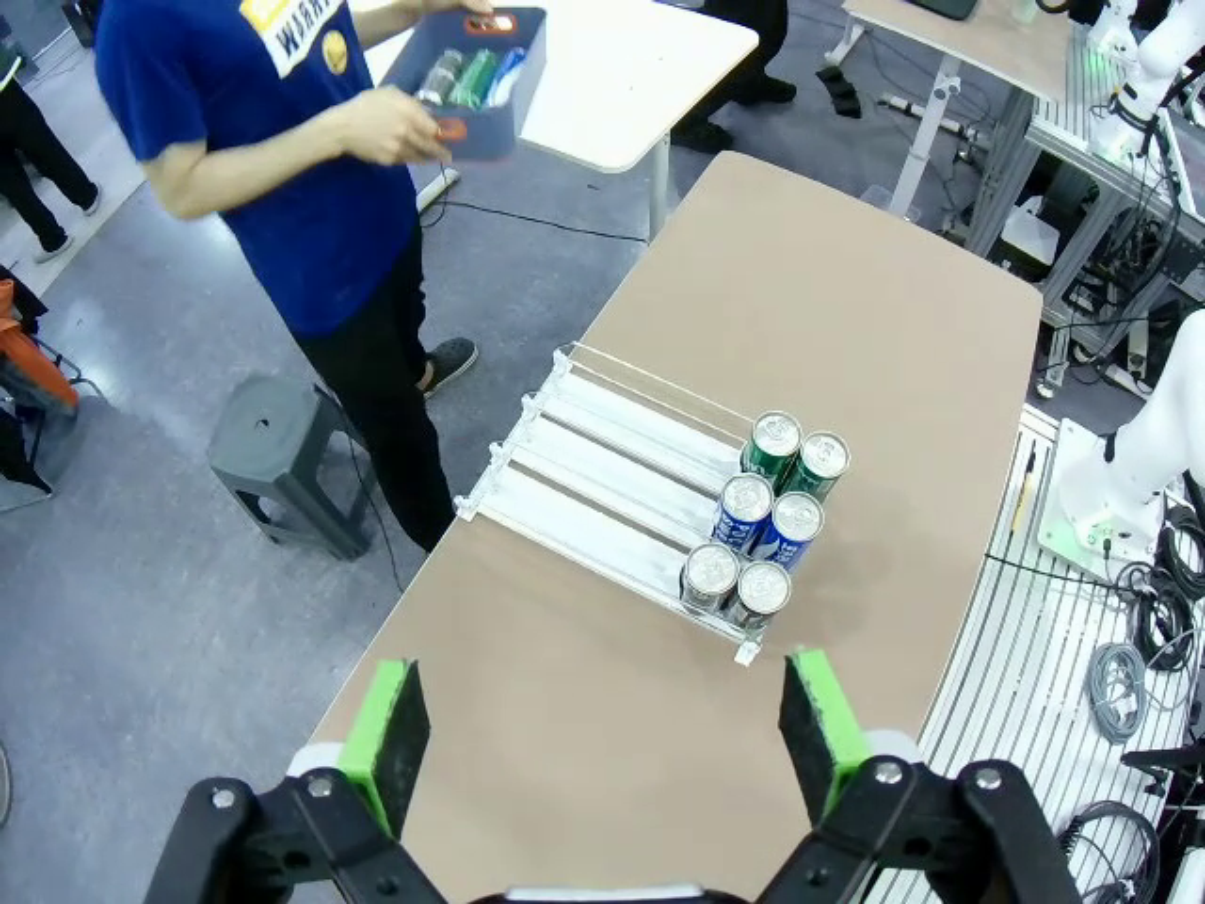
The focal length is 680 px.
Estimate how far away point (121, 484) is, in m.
1.789
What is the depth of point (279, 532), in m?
1.660
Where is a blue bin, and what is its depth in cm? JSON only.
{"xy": [458, 29], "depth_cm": 90.6}
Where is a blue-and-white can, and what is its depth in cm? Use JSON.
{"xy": [797, 518], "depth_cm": 63.3}
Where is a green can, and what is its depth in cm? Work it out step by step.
Position in the image: (772, 451)
Edge pixels: (750, 438), (795, 458)
Apparent span = sqrt((795 - 750)^2 + (458 - 438)^2) = 49 px
Real span ≈ 5.0 cm
Distance = focal length * real span / apparent span = 680 * 5.0 / 49 = 69.4 cm
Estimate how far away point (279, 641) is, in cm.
159.8
